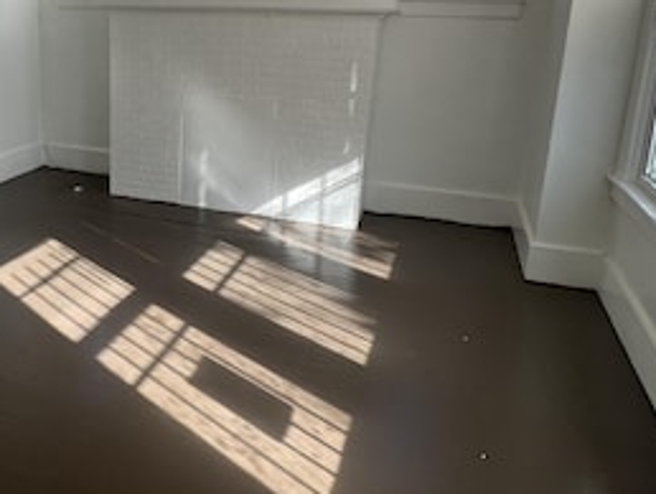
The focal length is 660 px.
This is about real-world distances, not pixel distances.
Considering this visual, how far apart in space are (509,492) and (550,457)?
0.85ft

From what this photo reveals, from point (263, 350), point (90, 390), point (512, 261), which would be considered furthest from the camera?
point (512, 261)

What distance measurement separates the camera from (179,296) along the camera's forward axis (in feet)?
9.98

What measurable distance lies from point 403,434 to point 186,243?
1.79 metres

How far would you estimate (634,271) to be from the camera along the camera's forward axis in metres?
3.14

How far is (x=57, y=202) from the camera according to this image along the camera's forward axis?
4.08 meters

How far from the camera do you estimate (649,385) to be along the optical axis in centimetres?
280

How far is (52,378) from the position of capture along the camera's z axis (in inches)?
90.7

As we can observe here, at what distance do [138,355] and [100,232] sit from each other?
1374 millimetres

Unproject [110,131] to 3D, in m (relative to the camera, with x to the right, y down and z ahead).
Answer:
(-1.53, -0.81, 4.36)

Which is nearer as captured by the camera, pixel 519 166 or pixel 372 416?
pixel 372 416

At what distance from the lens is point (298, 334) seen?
2863mm

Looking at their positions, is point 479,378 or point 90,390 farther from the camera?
point 479,378

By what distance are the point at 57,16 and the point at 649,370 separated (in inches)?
161

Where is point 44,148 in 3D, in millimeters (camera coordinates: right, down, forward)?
(-2242, -759, 4804)

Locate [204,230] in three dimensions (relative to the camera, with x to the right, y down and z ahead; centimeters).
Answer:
(-76, -10, 393)

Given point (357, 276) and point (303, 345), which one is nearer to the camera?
point (303, 345)

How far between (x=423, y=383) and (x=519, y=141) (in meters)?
2.16

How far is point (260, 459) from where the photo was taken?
6.92ft

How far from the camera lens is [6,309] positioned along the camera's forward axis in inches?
106

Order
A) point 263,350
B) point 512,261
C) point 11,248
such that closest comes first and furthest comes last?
point 263,350, point 11,248, point 512,261

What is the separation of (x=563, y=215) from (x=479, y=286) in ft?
1.72

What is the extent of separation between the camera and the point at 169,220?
13.2 feet
